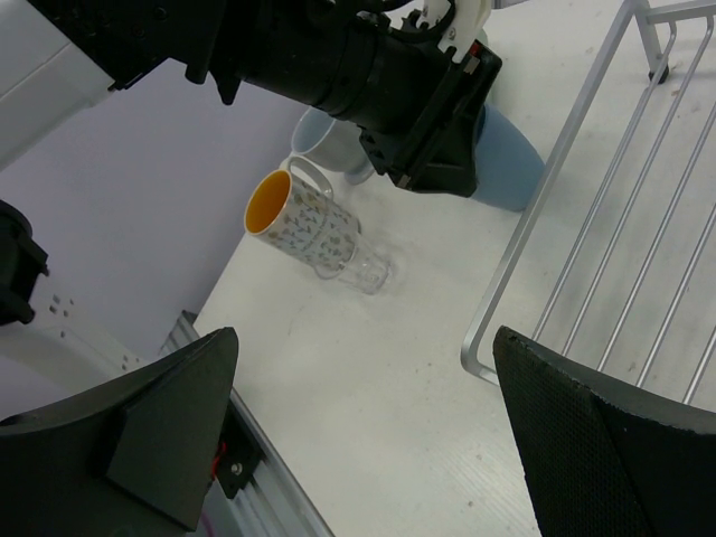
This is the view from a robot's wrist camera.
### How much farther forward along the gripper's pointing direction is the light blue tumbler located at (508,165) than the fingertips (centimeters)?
Still 21.3 cm.

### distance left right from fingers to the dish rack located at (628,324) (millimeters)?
193 mm right or so.

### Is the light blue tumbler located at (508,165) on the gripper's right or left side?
Pretty sure it's right.

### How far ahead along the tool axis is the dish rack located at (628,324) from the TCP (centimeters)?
That'd be 9.5 cm.

